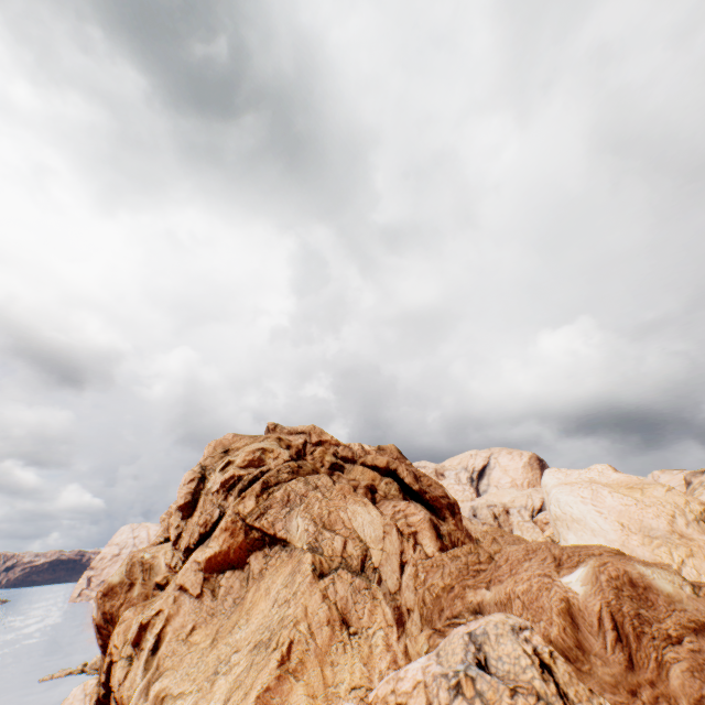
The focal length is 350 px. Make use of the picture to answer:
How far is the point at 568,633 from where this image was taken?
18.6 m

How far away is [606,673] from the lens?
17469 mm

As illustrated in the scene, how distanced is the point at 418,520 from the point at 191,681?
20673mm

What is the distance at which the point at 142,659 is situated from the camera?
75.0ft

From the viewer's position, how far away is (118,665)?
2470cm

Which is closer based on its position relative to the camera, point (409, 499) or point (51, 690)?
point (409, 499)

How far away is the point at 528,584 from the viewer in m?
21.2

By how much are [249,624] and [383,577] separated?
394 inches

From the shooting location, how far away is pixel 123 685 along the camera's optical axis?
78.5ft

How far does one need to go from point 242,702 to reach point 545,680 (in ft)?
51.4

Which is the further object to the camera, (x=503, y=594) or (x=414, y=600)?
(x=414, y=600)

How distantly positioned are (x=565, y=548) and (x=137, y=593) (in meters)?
40.7

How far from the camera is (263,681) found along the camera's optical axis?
1973cm

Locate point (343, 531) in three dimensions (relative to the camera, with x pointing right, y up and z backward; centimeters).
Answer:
(-77, -1473, -2900)

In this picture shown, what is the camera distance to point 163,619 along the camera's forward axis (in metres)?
24.1

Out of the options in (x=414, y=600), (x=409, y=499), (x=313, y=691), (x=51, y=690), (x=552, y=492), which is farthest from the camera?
(x=51, y=690)

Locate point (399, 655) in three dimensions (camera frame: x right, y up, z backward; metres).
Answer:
(3.01, -19.49, -22.64)

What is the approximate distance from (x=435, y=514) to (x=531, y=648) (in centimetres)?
2148

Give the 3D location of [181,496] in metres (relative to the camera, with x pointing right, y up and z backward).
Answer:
(-14.96, -12.55, -30.78)

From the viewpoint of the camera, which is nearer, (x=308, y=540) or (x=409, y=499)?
(x=308, y=540)

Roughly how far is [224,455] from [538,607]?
93.0 feet

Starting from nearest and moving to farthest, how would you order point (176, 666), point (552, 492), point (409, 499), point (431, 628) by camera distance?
point (176, 666), point (431, 628), point (552, 492), point (409, 499)

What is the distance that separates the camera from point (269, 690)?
769 inches
